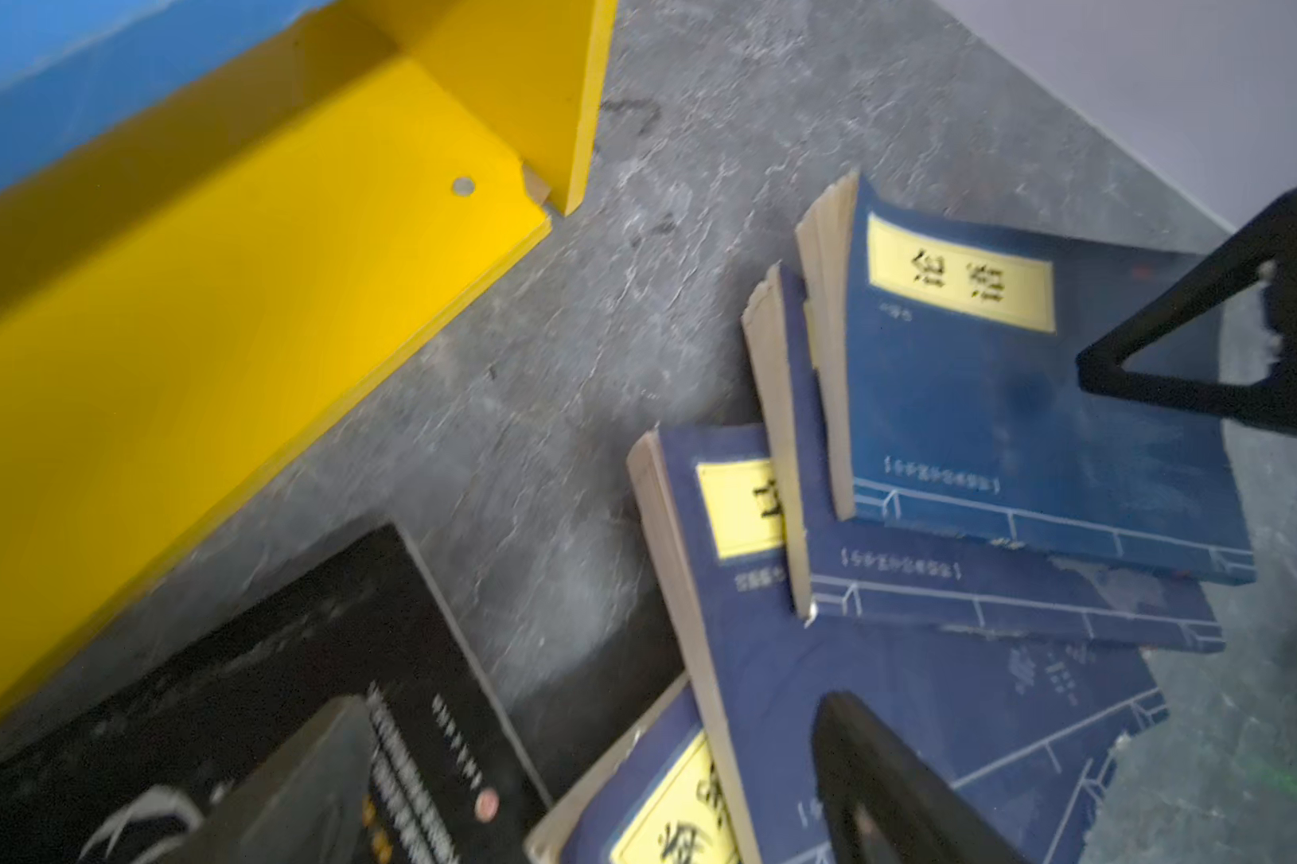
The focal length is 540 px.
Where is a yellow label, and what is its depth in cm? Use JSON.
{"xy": [967, 280], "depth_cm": 22.4}
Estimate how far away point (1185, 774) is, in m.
0.210
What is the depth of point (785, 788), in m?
0.159
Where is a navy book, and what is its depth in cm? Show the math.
Location: (632, 843)
Opposite edges: (525, 846), (720, 789)
Size in the image = sqrt((720 - 525)^2 + (846 - 789)^2) = 203 px
Actual size: about 6.0 cm
Depth = focal length * actual size / size in the image = 540 * 6.0 / 203 = 16.0 cm
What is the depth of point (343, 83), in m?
0.249
